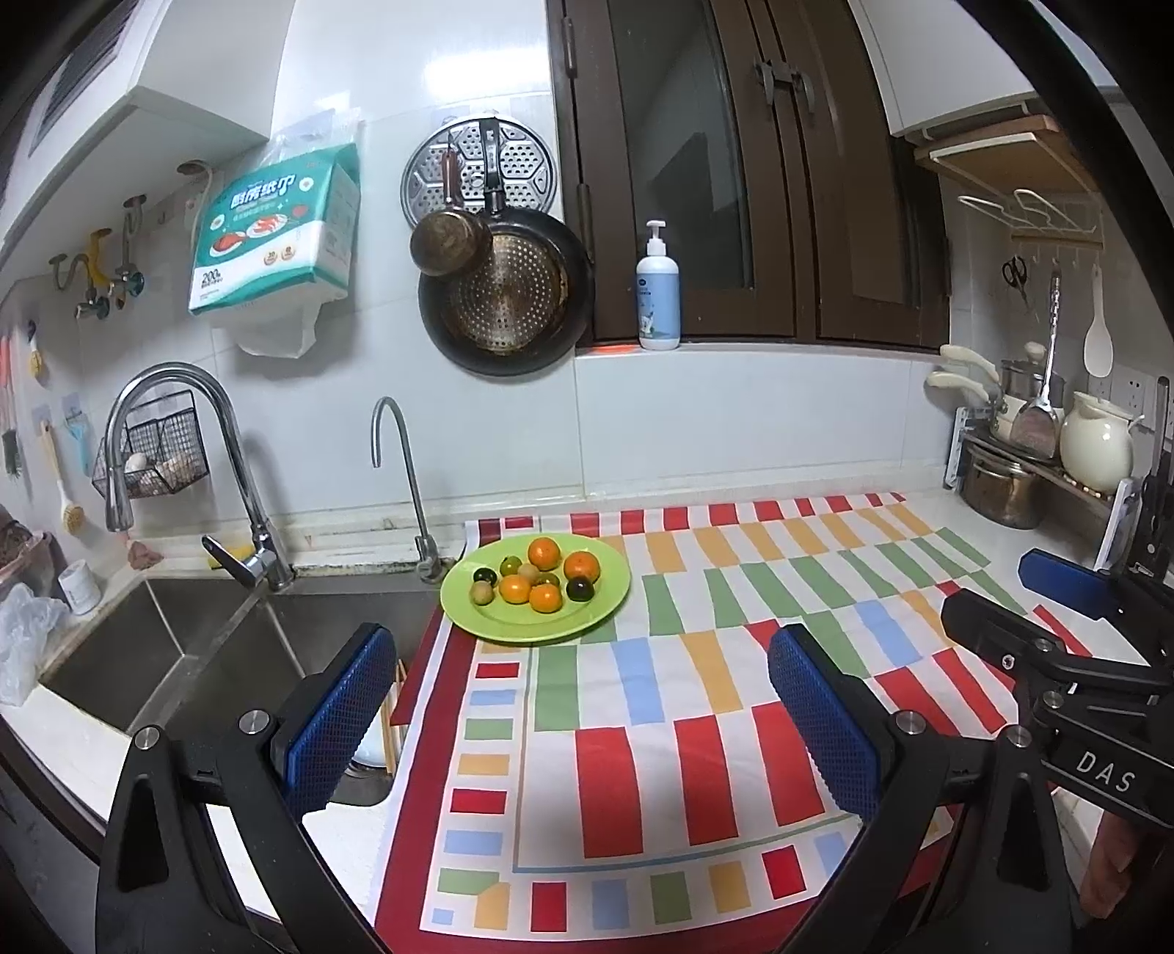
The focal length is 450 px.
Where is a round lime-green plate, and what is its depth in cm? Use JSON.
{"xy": [511, 624], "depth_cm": 45.7}
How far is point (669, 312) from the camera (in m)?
0.576
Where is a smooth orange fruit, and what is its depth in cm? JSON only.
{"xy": [544, 555], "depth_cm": 54.1}
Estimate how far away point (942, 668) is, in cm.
31.2
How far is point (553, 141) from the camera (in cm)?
46.4
